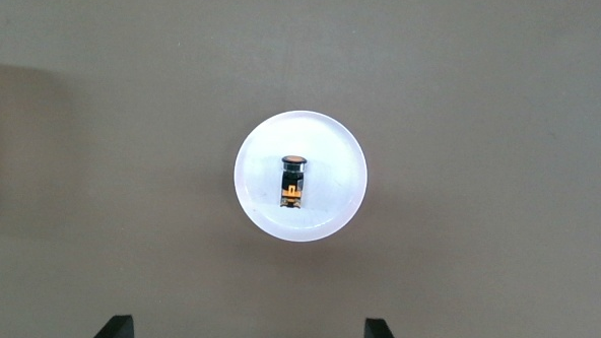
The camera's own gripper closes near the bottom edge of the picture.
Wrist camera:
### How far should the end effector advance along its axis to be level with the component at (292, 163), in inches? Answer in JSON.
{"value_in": 14.6}

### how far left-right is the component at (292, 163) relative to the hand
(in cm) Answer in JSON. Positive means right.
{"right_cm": 3.3}

